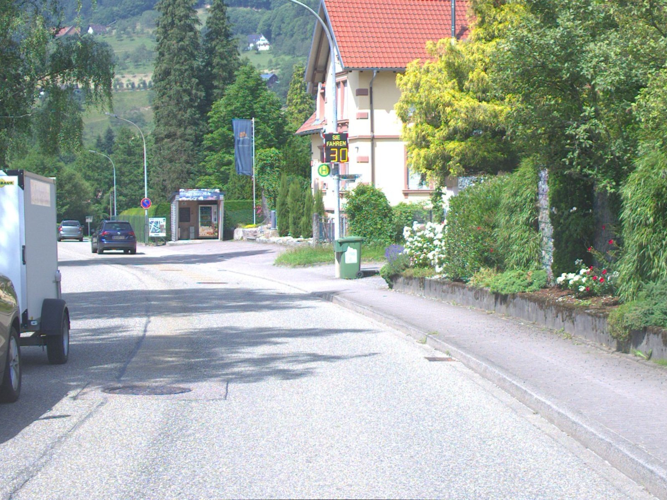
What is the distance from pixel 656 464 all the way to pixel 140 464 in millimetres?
3187

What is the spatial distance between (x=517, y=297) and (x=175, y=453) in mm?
11648

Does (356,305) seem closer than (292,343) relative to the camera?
No

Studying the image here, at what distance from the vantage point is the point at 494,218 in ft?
76.3

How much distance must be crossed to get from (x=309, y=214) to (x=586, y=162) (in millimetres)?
50645

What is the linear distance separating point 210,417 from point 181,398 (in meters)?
1.24

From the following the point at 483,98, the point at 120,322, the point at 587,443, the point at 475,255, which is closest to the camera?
the point at 587,443

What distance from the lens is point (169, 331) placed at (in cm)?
1999

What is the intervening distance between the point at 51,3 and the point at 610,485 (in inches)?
1731

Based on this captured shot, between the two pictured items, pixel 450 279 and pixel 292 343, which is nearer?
pixel 292 343

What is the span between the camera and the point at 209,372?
14.7 m

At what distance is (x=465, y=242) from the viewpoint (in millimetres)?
24844

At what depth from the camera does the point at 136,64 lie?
2054 inches

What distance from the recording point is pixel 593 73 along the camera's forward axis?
1642 centimetres

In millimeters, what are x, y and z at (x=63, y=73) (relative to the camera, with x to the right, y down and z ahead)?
(-9799, -6379, 51734)

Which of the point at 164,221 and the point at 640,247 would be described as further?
the point at 164,221

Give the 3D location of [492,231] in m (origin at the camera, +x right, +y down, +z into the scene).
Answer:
(2.50, -0.29, 22.41)

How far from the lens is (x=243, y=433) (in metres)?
10.5

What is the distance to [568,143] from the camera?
59.4 ft

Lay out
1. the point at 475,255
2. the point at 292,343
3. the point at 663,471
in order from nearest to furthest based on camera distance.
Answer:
the point at 663,471
the point at 292,343
the point at 475,255

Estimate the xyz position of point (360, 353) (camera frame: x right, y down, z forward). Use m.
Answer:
(0.32, 1.21, 16.81)

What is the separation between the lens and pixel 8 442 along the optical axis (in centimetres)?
999

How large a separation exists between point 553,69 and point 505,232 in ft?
18.5
